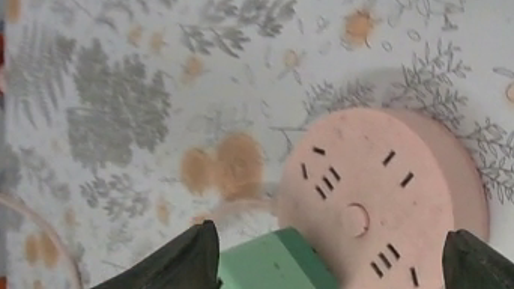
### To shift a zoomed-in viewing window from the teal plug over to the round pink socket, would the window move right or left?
right

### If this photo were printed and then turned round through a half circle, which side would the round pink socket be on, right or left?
left

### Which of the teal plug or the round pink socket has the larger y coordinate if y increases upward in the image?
the round pink socket

